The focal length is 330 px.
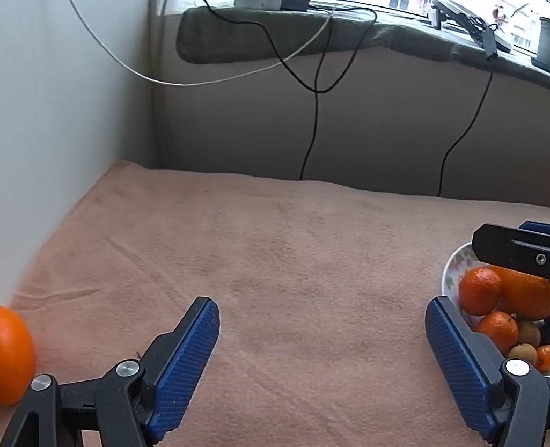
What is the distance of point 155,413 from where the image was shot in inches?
2.66

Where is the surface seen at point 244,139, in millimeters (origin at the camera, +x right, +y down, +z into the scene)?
(-51, -134, 519)

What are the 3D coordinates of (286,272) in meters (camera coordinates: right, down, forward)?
(0.010, 0.043, 0.290)

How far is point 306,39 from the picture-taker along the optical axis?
0.413 metres

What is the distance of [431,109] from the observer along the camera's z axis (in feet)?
1.465

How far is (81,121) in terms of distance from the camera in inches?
12.80

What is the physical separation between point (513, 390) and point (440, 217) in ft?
1.106

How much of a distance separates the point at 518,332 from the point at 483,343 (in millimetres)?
185

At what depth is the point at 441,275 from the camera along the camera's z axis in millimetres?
288

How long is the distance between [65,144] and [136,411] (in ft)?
1.101

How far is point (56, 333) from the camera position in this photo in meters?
0.221

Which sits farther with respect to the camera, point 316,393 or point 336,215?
point 336,215

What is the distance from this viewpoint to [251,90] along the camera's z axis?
468 millimetres

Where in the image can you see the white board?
[7,125]

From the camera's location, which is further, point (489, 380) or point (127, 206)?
point (127, 206)

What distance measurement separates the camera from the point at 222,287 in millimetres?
276

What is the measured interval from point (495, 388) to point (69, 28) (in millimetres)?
415

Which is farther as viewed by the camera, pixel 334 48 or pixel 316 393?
pixel 334 48
